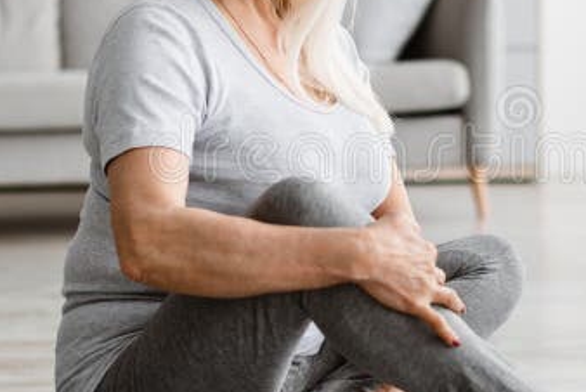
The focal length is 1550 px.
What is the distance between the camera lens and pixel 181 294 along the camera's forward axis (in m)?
1.64

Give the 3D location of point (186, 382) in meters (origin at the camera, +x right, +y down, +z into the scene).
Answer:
(-0.11, 0.20, 1.68)

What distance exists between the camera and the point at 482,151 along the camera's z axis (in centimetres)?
446

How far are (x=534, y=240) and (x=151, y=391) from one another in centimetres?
258

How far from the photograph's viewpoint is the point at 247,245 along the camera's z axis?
62.2 inches

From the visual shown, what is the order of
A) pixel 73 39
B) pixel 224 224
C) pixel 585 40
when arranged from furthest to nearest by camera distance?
pixel 585 40, pixel 73 39, pixel 224 224

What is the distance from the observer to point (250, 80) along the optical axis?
177 centimetres

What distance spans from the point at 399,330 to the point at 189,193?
0.32 metres

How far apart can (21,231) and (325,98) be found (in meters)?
2.87

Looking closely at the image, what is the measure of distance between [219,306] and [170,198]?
0.12m

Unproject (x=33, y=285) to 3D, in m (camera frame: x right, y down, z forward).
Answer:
(-0.58, 0.20, 3.58)

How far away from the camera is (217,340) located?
164 cm

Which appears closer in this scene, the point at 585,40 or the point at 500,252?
the point at 500,252

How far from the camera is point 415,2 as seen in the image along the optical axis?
470cm

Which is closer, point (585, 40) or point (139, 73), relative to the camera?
point (139, 73)

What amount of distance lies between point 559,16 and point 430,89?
177cm

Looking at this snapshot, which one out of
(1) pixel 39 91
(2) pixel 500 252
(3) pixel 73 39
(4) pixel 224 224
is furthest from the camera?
(3) pixel 73 39

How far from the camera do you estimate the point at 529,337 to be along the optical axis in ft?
9.38

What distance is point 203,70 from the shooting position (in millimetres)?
1726

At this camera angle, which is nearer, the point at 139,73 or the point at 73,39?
the point at 139,73

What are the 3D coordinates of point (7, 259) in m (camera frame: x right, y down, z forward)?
(-0.72, 0.16, 4.03)

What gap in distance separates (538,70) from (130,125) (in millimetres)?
4208

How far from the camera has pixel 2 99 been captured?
4200 millimetres
